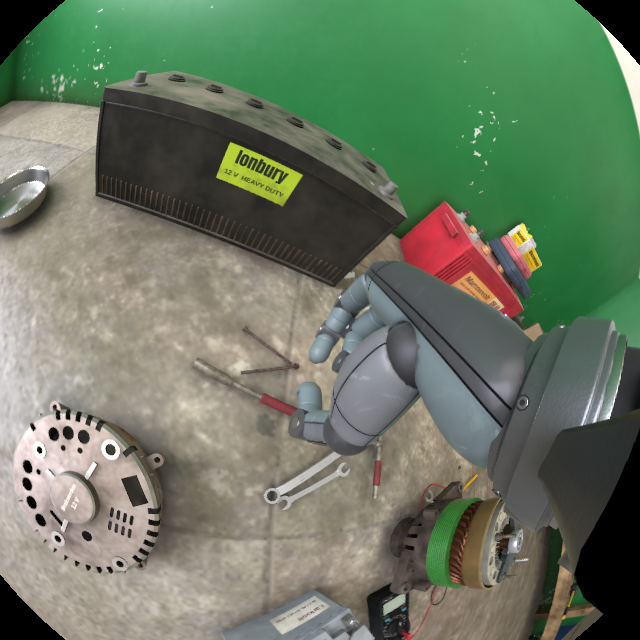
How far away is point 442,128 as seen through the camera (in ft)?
1.57

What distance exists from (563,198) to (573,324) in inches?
43.66

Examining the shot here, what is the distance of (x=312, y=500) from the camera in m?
0.27

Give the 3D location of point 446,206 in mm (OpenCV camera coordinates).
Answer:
(392, -352, 639)

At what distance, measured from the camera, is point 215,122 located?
0.22 m

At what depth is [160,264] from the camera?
0.30 m

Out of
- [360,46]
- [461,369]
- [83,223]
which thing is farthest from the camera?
[360,46]

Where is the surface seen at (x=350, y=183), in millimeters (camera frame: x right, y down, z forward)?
(42, -187, 301)

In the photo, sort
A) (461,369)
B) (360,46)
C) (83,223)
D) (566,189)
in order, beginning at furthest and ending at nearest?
1. (566,189)
2. (360,46)
3. (83,223)
4. (461,369)

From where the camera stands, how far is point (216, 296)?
1.107 feet

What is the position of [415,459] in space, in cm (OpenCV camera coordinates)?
(18.3, 26.7, 39.5)

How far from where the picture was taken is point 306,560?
213 millimetres

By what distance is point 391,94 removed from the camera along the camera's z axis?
0.42 m

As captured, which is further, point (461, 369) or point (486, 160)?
point (486, 160)

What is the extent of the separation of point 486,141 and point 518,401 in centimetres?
82.8

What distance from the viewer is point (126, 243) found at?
0.926ft

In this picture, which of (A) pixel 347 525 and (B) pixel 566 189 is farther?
(B) pixel 566 189

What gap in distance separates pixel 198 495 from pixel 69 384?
19.6 cm

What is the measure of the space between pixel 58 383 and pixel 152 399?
127 millimetres

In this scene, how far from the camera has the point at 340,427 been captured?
103 millimetres

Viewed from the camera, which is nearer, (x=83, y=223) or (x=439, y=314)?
(x=439, y=314)

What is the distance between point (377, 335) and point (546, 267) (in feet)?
4.41
